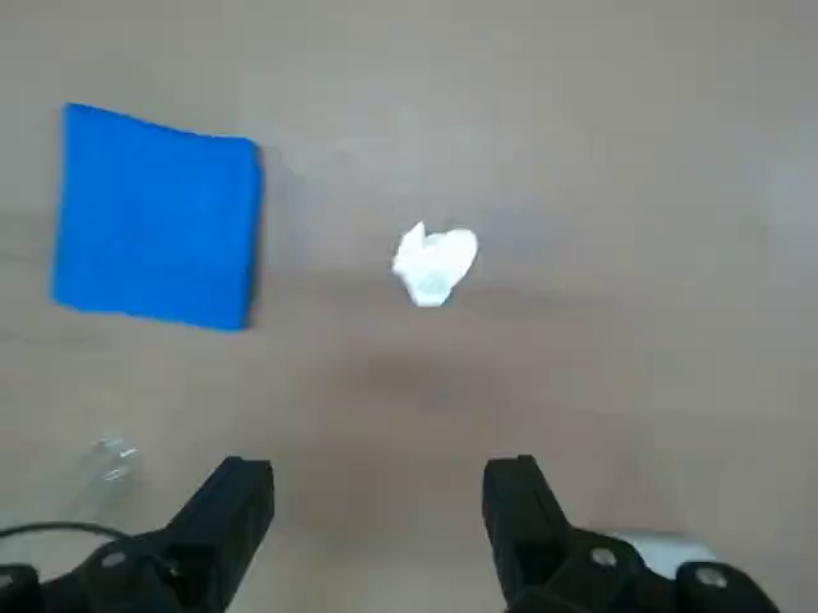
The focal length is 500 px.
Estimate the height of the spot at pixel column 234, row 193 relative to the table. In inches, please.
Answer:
0.7
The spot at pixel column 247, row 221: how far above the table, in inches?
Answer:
0.6
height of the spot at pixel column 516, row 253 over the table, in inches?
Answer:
0.0
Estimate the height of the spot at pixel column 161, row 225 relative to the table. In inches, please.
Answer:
0.8
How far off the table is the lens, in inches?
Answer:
19.8
